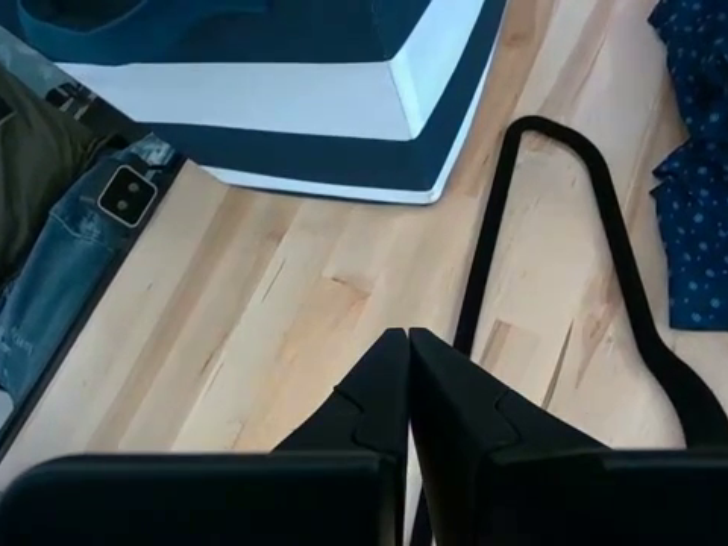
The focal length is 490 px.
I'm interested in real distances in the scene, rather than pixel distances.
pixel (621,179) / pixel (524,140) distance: 7.4 cm
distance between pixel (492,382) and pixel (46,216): 74.6 cm
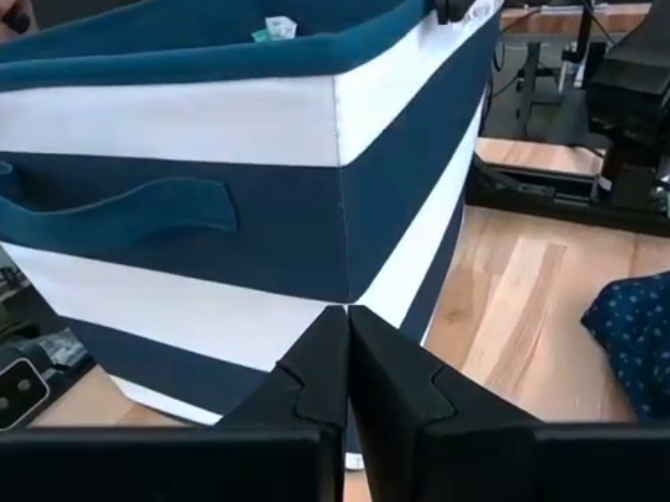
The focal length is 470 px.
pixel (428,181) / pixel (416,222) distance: 2.4 cm
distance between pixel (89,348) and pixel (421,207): 23.9 cm
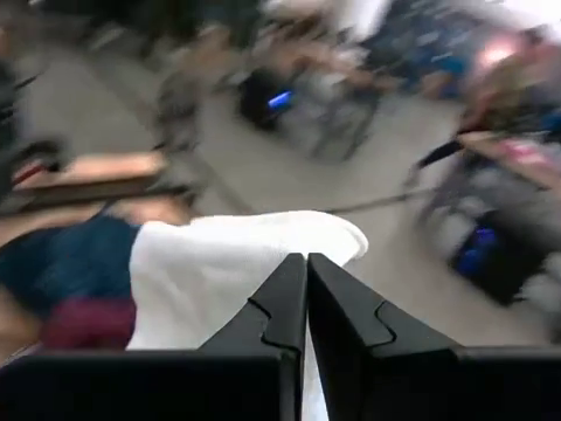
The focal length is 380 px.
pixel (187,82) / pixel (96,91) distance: 117.9 cm
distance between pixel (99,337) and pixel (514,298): 271.0 cm
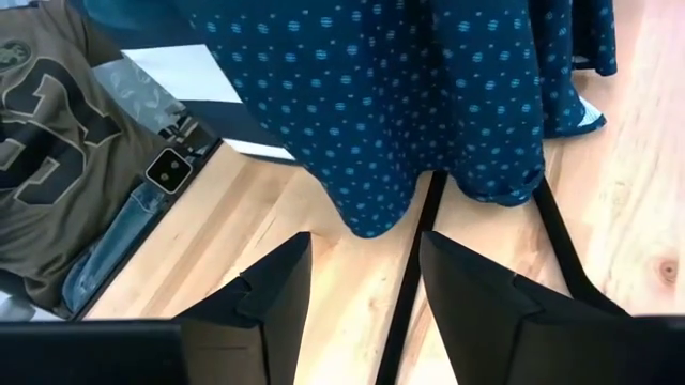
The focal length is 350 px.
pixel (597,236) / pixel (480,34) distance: 16.5 cm
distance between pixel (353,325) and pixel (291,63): 18.8 cm
